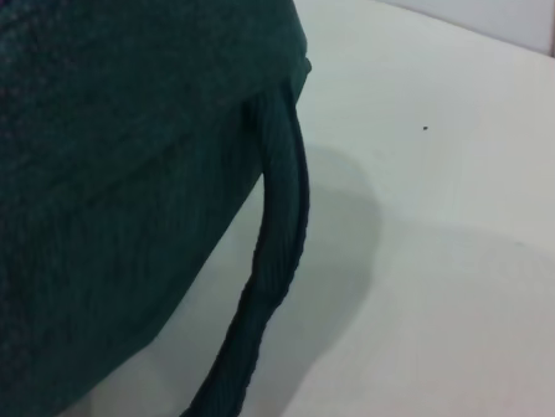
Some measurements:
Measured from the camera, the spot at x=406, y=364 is 27cm away.
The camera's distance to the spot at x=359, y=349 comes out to 28cm.
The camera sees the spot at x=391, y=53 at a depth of 42cm.
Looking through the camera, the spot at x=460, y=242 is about 31cm away.
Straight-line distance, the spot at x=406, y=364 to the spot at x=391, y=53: 20cm.
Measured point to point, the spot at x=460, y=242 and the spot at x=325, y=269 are 6cm apart.
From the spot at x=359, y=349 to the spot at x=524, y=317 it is 6cm.
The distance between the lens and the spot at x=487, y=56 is 40cm.
